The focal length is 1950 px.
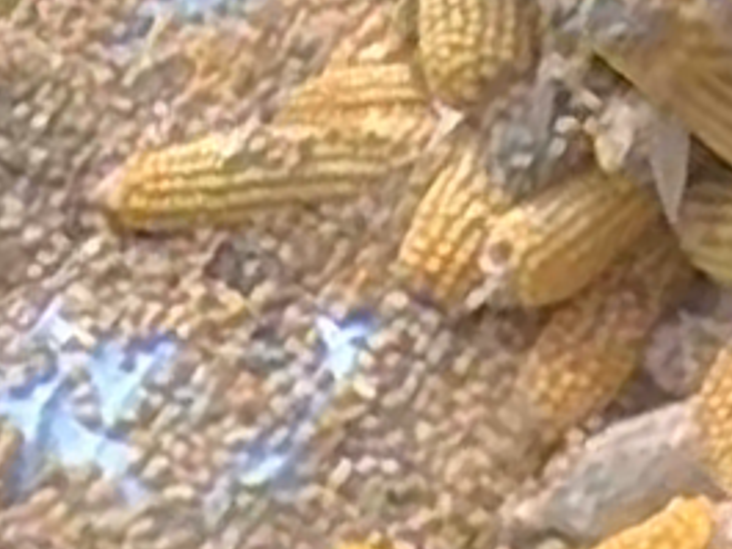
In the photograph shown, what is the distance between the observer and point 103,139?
0.956 meters

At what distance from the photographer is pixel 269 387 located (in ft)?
2.862

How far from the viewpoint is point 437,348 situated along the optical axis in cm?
86.7

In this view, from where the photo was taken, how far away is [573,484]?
32.79 inches

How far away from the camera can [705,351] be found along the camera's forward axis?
0.781 meters

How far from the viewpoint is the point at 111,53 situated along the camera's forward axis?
1011mm

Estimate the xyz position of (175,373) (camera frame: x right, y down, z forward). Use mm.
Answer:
(-86, 45, 878)

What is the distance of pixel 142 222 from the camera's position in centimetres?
90.6

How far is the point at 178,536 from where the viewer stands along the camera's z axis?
2.754 feet

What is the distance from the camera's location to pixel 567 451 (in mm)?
838

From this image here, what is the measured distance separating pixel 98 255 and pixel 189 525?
148mm

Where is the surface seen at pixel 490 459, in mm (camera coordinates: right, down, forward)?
(54, 80, 848)

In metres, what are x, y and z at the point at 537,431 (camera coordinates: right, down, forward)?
(0.073, 0.068, 0.843)

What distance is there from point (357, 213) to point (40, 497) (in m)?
0.193
